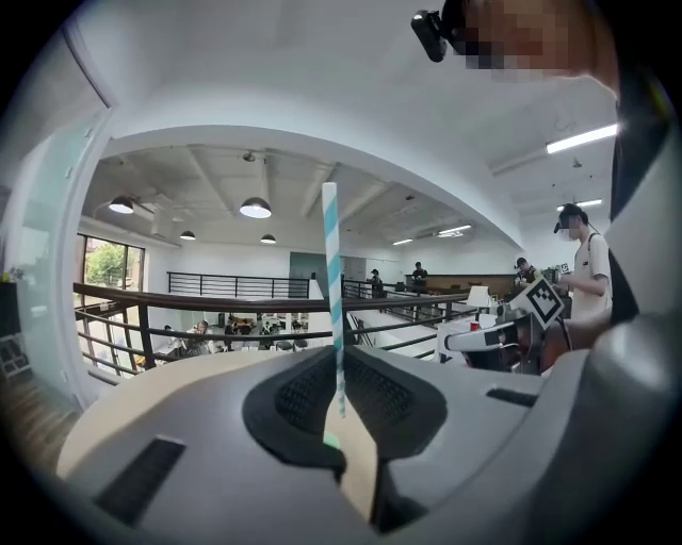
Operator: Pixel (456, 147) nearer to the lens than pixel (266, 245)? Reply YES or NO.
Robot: YES.
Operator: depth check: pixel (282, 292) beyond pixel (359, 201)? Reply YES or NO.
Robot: YES.
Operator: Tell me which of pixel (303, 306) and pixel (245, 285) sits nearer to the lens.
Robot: pixel (303, 306)
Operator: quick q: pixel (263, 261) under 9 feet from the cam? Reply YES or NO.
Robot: NO.
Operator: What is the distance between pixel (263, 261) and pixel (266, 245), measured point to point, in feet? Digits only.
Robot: 2.2
